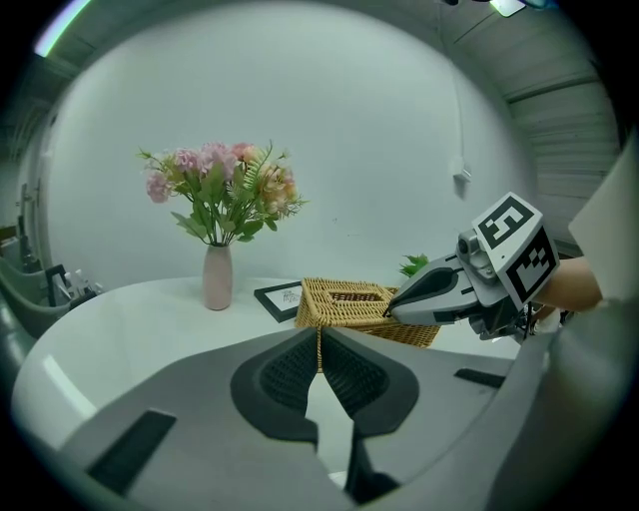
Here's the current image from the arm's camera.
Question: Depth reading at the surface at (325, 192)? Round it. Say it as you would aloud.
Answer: Eighteen inches

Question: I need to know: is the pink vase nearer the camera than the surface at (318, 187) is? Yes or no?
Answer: Yes

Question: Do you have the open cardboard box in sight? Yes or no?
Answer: No

